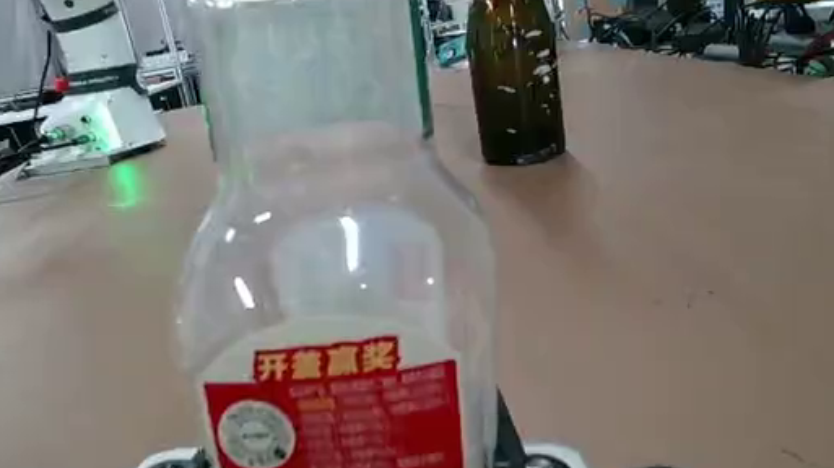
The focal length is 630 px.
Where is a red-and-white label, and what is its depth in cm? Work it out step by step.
Pixel: (340, 439)
Edges: (217, 445), (459, 425)
Size in pixels = √((459 - 217)² + (445 - 425)²) = 243 px
Physical size ≈ 4.0 cm
Depth = focal length · physical size / size in pixels = 630 · 4.0 / 243 = 10.4 cm
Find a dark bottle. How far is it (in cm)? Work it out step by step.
Pixel: (511, 43)
Edges: (470, 9), (543, 2)
Size in pixels = √((543 - 470)² + (9 - 2)²) = 73 px
Physical size ≈ 6.9 cm
Depth = focal length · physical size / size in pixels = 630 · 6.9 / 73 = 59.5 cm
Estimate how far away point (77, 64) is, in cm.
102.8
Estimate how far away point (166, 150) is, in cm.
107.4
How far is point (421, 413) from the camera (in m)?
0.103
